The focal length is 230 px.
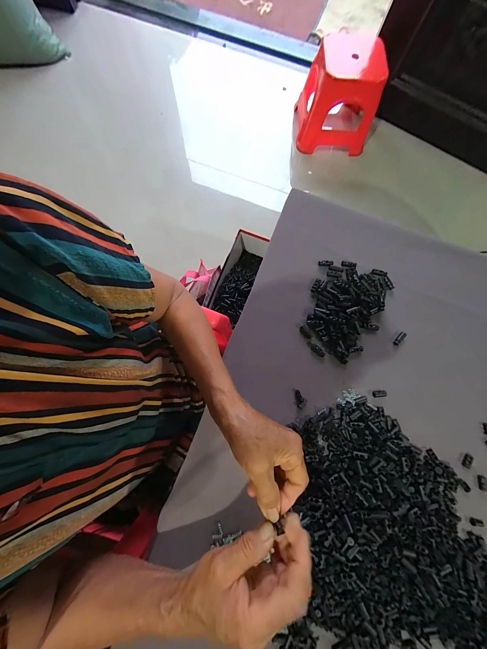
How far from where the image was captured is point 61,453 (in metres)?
0.193

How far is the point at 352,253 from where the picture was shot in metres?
0.401

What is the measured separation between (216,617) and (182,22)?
7.374 feet

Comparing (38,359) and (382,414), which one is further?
(382,414)

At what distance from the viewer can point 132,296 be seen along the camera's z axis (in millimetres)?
243

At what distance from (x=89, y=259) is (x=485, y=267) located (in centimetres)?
58.3

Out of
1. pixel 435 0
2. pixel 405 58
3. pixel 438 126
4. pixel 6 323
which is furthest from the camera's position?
pixel 438 126

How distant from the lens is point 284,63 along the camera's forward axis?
1.250m

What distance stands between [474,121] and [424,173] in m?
0.274

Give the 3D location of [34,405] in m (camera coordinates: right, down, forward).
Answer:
(-0.144, 0.056, 0.158)

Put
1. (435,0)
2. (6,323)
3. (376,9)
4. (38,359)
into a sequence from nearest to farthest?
(6,323), (38,359), (435,0), (376,9)

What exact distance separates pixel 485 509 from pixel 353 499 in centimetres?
20.8

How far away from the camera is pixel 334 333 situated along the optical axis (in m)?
0.361

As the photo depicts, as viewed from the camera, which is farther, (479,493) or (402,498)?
(479,493)

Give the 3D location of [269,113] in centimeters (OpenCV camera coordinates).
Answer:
(16.9, -135.9, 147.9)

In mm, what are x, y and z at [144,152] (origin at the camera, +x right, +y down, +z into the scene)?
(-601, -1041, 1392)

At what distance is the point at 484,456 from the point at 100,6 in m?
2.898

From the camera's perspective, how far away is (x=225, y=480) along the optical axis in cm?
33.2

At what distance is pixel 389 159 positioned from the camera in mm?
1256

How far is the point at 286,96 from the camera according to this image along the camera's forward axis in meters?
1.383

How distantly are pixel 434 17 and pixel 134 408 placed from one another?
1.478 m

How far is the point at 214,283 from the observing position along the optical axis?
0.774m

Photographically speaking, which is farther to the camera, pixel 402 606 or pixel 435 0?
pixel 435 0
